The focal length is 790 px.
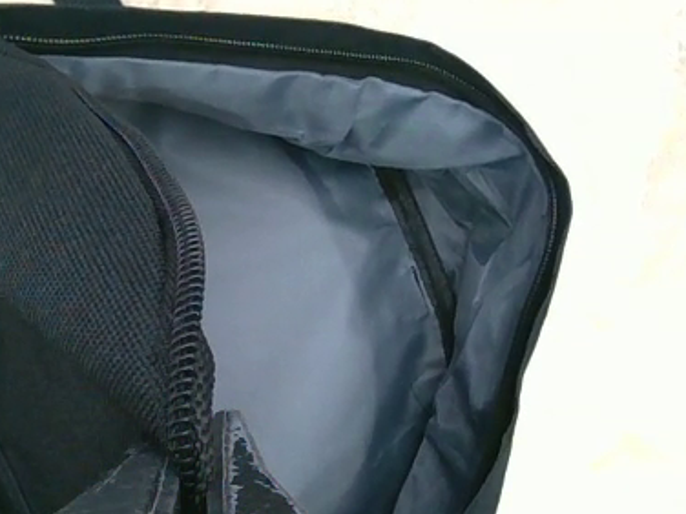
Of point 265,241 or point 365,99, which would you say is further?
point 265,241

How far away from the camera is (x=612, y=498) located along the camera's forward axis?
0.393 m

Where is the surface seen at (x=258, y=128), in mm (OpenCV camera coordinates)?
(-33, -48, 298)

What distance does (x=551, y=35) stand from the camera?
0.398 m

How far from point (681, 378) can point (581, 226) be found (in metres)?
0.091

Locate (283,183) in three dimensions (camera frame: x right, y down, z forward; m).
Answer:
(-0.027, -0.032, 0.341)

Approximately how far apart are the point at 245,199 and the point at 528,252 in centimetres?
11.9

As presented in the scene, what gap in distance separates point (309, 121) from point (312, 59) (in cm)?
2.9

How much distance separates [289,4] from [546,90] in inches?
5.14

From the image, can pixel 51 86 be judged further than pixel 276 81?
No

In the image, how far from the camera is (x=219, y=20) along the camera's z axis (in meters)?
0.253

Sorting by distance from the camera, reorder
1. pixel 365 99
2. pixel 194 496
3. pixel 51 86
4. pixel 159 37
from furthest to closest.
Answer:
pixel 365 99 > pixel 159 37 > pixel 51 86 > pixel 194 496

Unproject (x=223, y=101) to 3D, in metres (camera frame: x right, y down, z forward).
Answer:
(-0.043, -0.055, 0.277)

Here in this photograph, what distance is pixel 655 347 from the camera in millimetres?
404

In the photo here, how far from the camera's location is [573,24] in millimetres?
402

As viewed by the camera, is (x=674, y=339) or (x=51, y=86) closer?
(x=51, y=86)

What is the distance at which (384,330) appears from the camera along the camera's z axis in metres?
0.348

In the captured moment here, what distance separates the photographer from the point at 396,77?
280mm

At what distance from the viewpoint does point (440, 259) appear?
35.0cm

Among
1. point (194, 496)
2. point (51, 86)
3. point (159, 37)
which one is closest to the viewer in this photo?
point (194, 496)

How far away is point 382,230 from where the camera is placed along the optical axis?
0.350 metres

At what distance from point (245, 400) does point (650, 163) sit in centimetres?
23.2

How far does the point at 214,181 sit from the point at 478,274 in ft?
0.381
